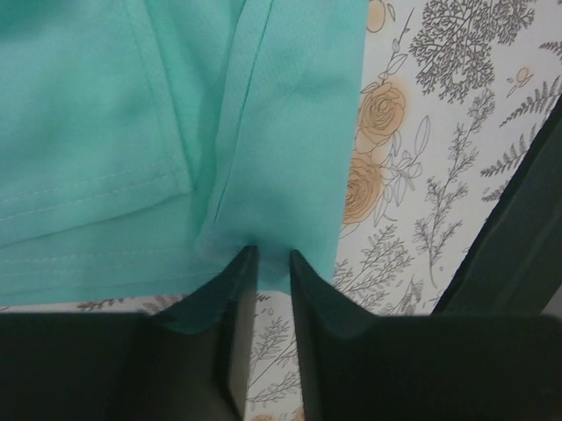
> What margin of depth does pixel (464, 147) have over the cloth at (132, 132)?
6 cm
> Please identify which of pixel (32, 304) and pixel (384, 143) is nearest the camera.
pixel (32, 304)
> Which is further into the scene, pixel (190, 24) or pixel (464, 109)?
pixel (464, 109)
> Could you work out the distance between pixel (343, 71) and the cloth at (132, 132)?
8 cm
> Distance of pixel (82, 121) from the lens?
12 cm
